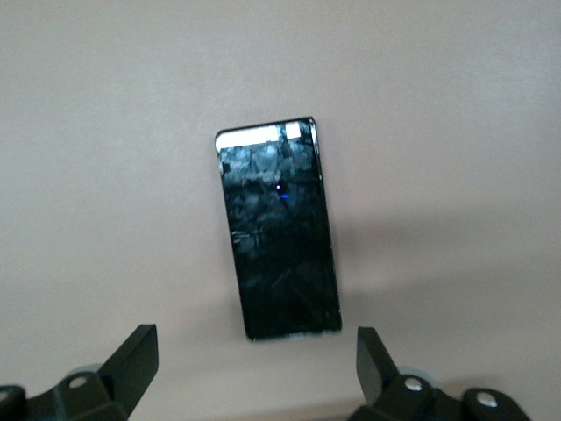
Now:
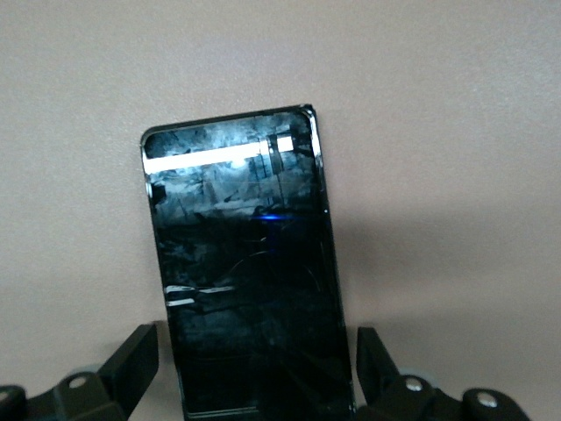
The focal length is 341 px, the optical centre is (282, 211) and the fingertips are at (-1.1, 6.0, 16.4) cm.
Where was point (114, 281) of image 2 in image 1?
[198, 220]
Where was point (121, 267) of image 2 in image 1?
[202, 211]
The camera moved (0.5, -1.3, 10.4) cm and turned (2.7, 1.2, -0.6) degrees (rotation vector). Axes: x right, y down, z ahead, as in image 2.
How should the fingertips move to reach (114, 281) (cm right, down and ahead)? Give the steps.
Same point in image 1: (198, 220)
Lens distortion: small
Corrected for the turn = (198, 220) rotated by (-2.7, -1.2, 0.6) degrees = (190, 235)
Disparity in x = 190 − 114 = 76 px
Pixels from centre = 190 − 282 = -92 px
Depth = (focal length × move right − pixels from centre × move ahead) / disparity = (341 × 0.5 − (-92) × 10.4) / 76 = (170.5 − (-956.8)) / 76 = 1127.3 / 76 = 14.8 cm
Right of the camera = (x − centre x) × depth / focal length = (114 − 282) × 14.8 / 341 = -7.3 cm
Down from the camera = (y − centre y) × depth / focal length = (281 − 211) × 14.8 / 341 = 3.0 cm
From the fingertips = (right, down, depth) − fingertips = (-7.3, 3.0, 14.8) − (-1.1, 6.0, 16.4) = (-6.2, -3.0, -1.6) cm
Would the fingertips close on that exact spot? no
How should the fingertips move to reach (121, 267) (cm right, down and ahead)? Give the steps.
Same point in image 1: (202, 211)
Lens distortion: small
Corrected for the turn = (202, 211) rotated by (-2.7, -1.2, 0.6) degrees = (194, 226)
Disparity in x = 194 − 121 = 73 px
Pixels from centre = 194 − 282 = -88 px
Depth = (focal length × move right − pixels from centre × move ahead) / disparity = (341 × 0.5 − (-88) × 10.4) / 73 = (170.5 − (-915.2)) / 73 = 1085.7 / 73 = 14.9 cm
Right of the camera = (x − centre x) × depth / focal length = (121 − 282) × 14.9 / 341 = -7.0 cm
Down from the camera = (y − centre y) × depth / focal length = (267 − 211) × 14.9 / 341 = 2.4 cm
From the fingertips = (right, down, depth) − fingertips = (-7.0, 2.4, 14.9) − (-1.1, 6.0, 16.4) = (-5.9, -3.6, -1.5) cm
Would the fingertips close on that exact spot? no
